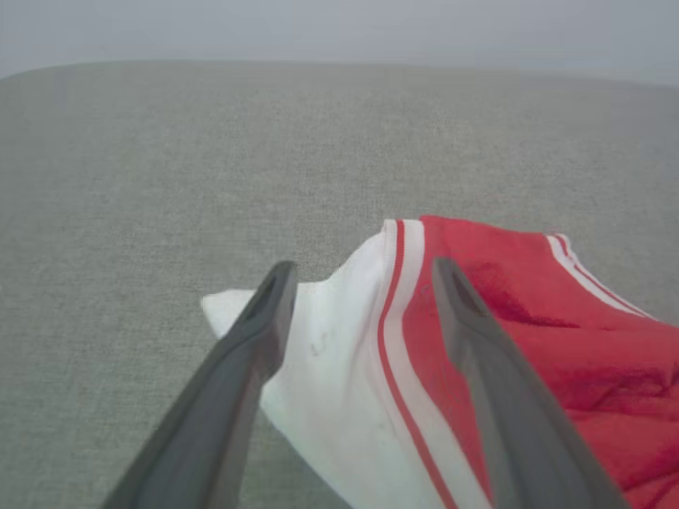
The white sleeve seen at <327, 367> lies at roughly 15 centimetres from the camera.
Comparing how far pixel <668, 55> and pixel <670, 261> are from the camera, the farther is pixel <668, 55>.
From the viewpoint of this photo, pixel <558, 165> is 23 centimetres away.
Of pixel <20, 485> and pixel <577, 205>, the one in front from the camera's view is pixel <20, 485>.
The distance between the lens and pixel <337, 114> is 27 centimetres.
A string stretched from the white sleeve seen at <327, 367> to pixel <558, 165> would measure 21 centimetres.
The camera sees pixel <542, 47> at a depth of 46 centimetres.
